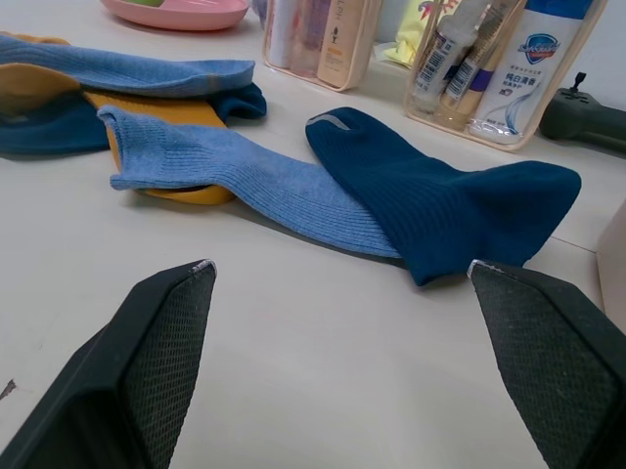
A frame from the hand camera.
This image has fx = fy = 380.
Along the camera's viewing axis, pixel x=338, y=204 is 220 mm out.
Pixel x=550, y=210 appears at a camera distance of 182 mm.
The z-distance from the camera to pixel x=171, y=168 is 210 mm.
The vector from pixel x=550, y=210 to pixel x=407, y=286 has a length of 78 mm.
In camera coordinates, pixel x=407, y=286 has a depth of 183 mm.
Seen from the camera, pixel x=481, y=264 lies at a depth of 98 mm.
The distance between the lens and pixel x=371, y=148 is 282 mm.
